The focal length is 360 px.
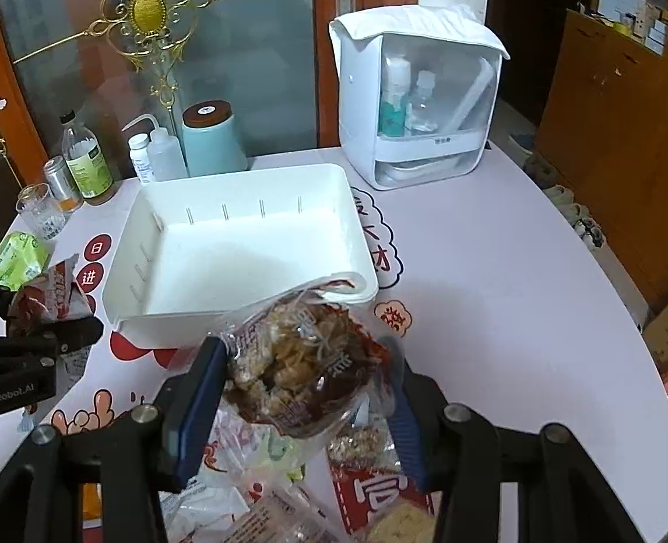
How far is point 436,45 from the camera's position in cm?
44.0

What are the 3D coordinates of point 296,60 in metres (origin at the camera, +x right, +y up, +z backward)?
(-0.062, 0.395, -0.586)

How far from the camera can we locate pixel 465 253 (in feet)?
1.714

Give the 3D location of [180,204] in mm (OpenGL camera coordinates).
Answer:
(-237, 103, -512)

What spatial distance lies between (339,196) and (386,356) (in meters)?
0.442

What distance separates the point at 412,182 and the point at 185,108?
0.455 meters

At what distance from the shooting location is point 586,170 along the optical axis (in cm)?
162.8

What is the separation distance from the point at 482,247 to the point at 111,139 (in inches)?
28.75

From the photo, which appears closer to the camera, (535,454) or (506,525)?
(535,454)

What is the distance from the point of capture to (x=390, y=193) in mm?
607

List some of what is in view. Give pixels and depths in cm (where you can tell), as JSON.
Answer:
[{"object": "white cabinet", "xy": [415, 101], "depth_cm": 51.0}, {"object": "teal canister", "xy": [214, 142], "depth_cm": 54.3}, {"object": "glass", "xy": [42, 209]}]

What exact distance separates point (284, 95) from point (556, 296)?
0.607 meters

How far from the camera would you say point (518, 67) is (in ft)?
7.790

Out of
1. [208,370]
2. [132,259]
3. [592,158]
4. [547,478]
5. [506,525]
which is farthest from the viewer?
[592,158]

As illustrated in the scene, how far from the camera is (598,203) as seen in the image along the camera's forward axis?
159.8 centimetres

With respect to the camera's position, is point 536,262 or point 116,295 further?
point 536,262

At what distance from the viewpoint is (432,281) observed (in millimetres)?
488

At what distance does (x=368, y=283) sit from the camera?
15.17 inches
